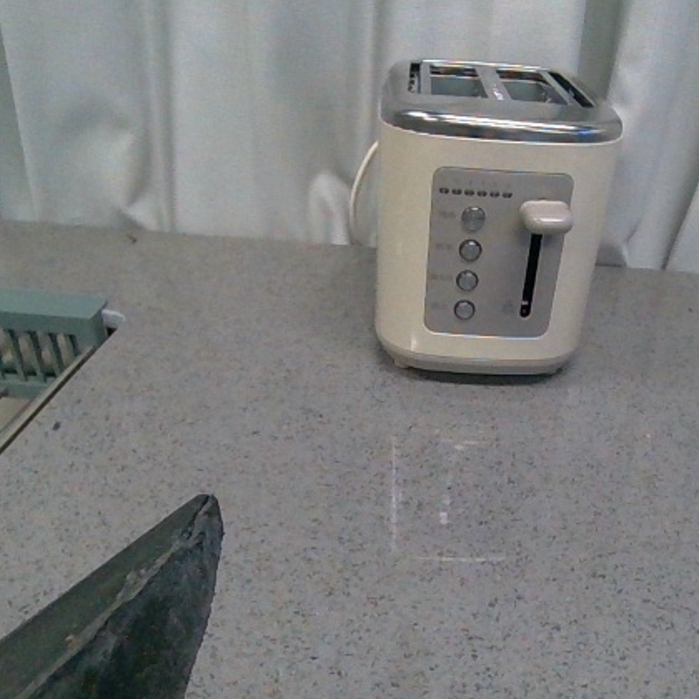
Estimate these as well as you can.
> how much distance between gripper fingers and the toaster located at column 498, row 153
Give it in inches.
about 13.1 in
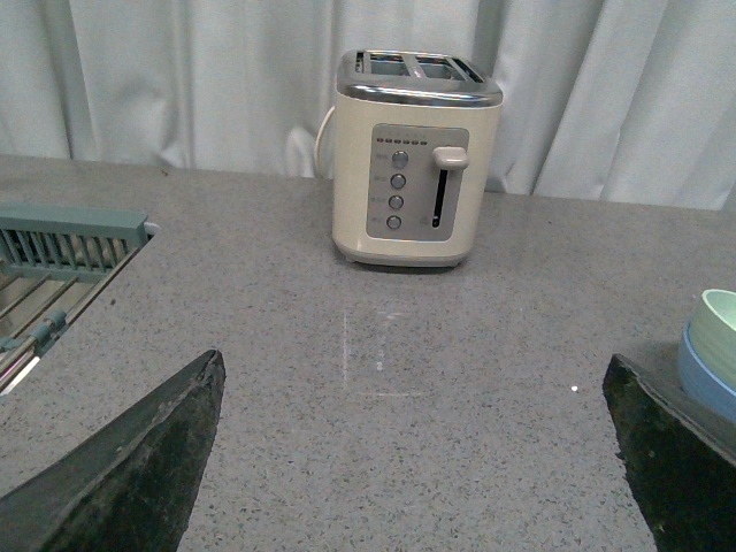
> how much distance between gripper fingers and the toaster located at column 418, row 114
Give it in inches.
about 13.2 in
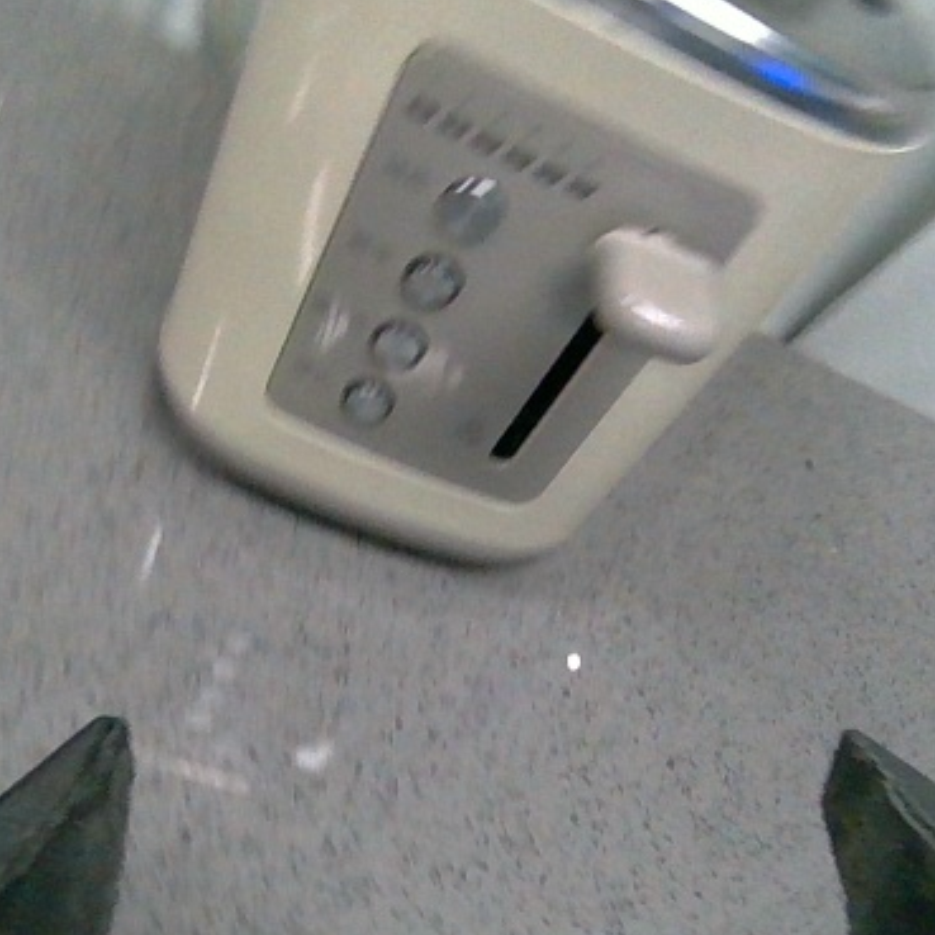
> how much distance between gripper fingers and the cream two-slot toaster located at column 520, row 183
Give it in inches.
about 6.1 in
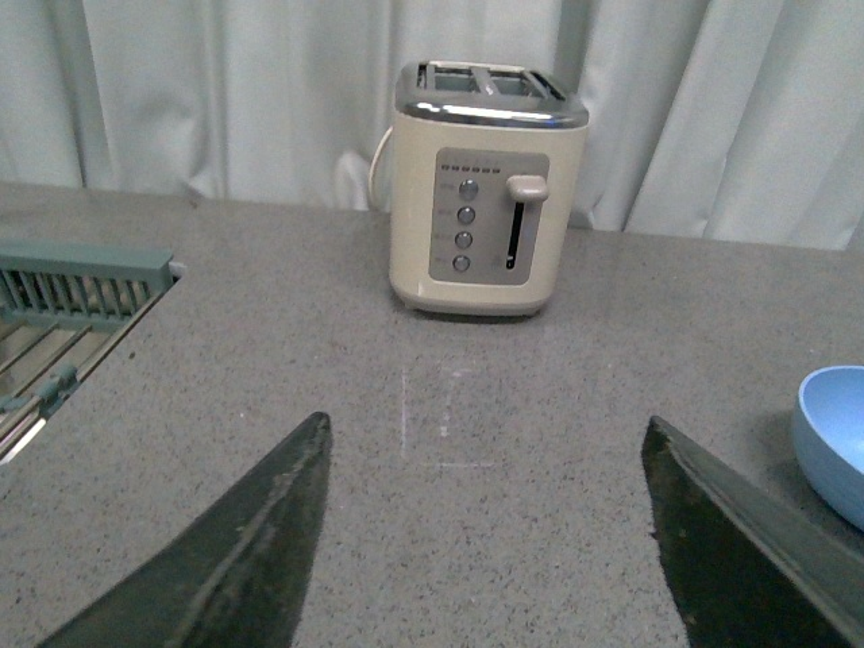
> how much distance between gripper fingers and the toaster located at column 488, row 135
Give it in inches.
about 13.1 in
